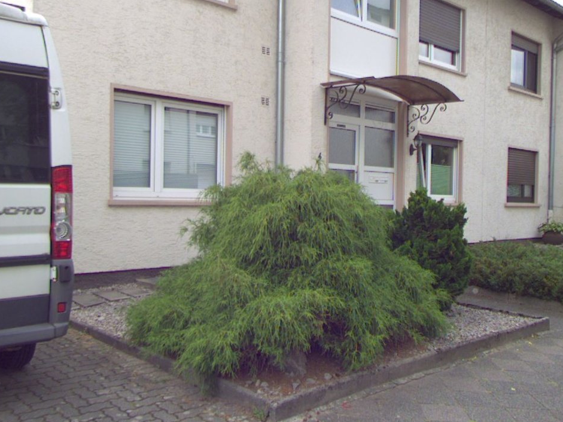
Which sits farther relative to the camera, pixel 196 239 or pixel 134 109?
pixel 134 109

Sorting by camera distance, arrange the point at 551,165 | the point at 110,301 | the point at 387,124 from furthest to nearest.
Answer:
the point at 551,165
the point at 387,124
the point at 110,301

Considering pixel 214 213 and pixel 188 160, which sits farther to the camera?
pixel 188 160

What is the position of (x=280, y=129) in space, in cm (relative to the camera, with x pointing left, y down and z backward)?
(3, -120, -906)

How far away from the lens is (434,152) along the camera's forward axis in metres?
14.7

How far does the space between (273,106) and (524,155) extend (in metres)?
8.85

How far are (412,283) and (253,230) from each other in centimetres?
155

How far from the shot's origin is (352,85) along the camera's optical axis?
30.9 feet

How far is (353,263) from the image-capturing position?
4419 millimetres

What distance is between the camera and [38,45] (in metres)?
3.82

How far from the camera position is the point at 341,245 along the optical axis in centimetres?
450

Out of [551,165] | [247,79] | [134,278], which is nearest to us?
[134,278]

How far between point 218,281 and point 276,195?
82 centimetres

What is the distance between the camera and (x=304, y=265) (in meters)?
4.48

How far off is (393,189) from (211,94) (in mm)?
3831

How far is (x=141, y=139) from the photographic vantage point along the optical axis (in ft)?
25.6

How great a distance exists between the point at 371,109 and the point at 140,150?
185 inches

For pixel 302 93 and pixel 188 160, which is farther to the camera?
pixel 302 93

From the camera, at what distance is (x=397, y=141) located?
10.5 meters

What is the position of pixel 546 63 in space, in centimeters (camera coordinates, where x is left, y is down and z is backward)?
(-698, -378, -1603)

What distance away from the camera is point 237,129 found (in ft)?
28.4

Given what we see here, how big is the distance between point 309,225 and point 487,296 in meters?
4.65

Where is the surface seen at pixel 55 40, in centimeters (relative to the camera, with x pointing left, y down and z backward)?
(150, -109, -386)
